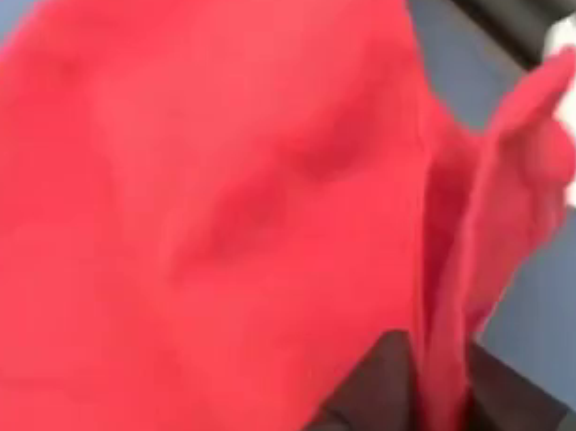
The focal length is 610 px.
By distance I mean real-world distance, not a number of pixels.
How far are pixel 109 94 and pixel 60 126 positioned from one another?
1.7 centimetres

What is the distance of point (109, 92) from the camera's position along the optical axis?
191 mm

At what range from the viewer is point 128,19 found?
0.19 m

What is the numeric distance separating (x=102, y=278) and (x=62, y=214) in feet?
0.08

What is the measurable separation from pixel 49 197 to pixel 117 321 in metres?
0.04

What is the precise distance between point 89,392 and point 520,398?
0.14 metres

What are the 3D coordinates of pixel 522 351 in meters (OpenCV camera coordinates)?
(0.064, 0.037, 0.160)

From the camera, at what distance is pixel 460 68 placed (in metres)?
0.18

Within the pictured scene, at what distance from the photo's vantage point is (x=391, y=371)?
0.284 feet

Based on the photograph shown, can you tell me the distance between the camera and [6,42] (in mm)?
219

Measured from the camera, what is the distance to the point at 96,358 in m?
0.18

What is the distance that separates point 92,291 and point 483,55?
133mm

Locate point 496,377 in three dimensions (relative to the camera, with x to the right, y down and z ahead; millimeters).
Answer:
(29, 23, 83)

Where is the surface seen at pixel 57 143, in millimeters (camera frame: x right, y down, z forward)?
(-67, -21, 193)

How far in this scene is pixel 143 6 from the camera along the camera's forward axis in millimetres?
191

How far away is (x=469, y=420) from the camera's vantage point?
0.08 m

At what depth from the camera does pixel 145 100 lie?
0.19m

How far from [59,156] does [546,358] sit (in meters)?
0.15
